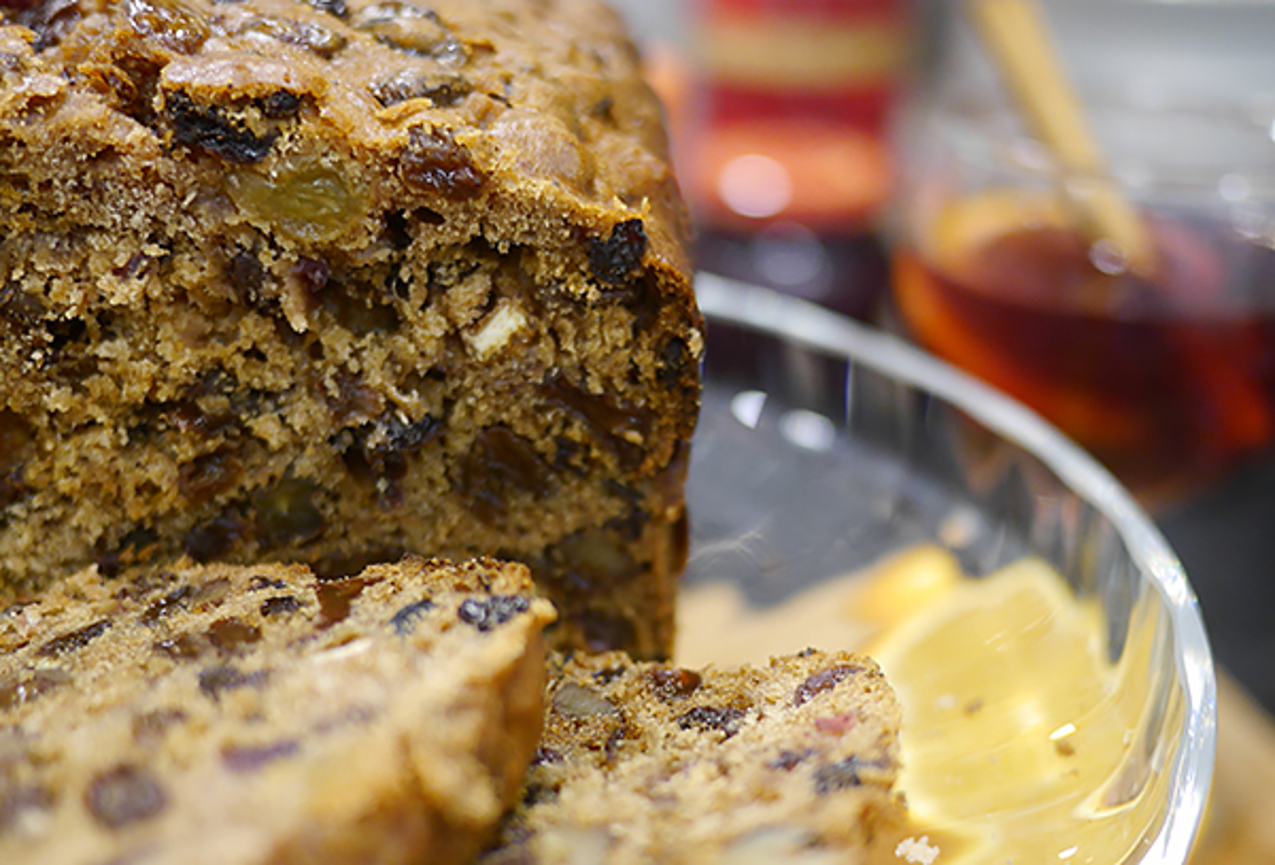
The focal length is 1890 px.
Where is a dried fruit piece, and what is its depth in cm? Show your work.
Position in the image: (298, 198)
Endpoints: (228, 188), (362, 207)
Size in the image = √((362 - 228)² + (207 - 188)²) = 135 px
Physical size ≈ 1.5 cm
Distance = focal length · physical size / size in the image = 1890 · 1.5 / 135 = 21.0 cm
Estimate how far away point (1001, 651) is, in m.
0.243
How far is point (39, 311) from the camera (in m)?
0.214
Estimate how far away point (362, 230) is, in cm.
21.1
